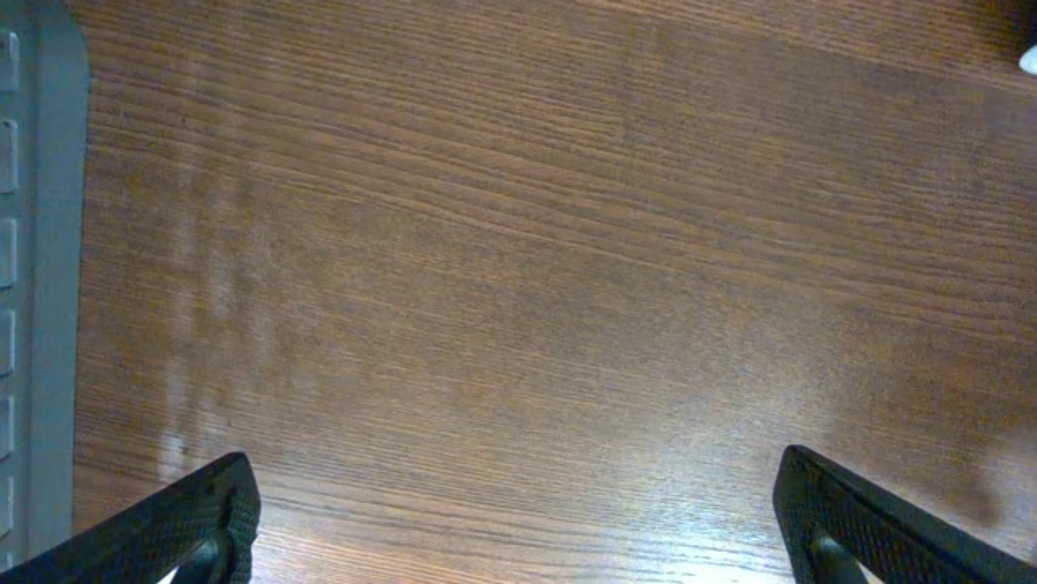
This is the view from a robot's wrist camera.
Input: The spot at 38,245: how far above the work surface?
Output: approx. 2.7 cm
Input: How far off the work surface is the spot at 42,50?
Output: approx. 2.3 cm
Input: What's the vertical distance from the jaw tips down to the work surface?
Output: approx. 15.9 cm
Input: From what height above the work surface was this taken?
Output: approx. 24.8 cm
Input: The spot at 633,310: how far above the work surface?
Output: approx. 0.0 cm
